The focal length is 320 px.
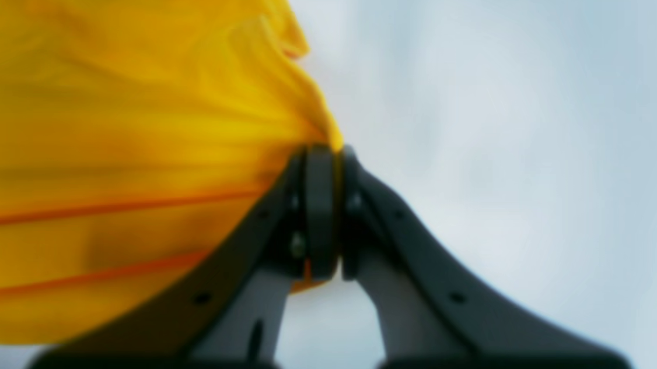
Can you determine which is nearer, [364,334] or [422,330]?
[422,330]

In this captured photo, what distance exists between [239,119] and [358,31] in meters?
0.100

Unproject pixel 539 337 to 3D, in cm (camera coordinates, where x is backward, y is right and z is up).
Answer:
(-5.0, 3.3, -2.4)

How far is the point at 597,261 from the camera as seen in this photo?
0.192 m

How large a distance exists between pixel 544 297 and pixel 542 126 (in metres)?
0.105

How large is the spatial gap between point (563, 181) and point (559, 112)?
0.142ft

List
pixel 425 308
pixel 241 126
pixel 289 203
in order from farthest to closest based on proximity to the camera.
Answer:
1. pixel 241 126
2. pixel 289 203
3. pixel 425 308

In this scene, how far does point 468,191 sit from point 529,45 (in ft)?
0.335

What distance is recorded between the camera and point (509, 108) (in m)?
0.199

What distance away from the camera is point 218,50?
0.145 metres

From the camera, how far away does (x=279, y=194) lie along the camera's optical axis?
0.303 ft

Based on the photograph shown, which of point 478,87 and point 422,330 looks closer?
point 422,330

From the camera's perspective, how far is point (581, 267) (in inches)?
7.56

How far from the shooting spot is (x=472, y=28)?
0.653 ft

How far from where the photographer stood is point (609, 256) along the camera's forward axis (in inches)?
7.59

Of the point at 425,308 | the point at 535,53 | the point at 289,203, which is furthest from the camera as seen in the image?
the point at 535,53

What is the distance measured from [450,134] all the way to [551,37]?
92mm

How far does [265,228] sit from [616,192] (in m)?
0.228

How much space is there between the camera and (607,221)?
194 mm

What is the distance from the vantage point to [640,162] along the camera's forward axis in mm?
198

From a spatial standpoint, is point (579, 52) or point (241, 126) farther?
point (579, 52)

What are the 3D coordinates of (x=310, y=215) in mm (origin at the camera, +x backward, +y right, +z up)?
(-92, -5, -9)

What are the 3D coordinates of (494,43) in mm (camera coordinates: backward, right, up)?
(-199, 105, 89)
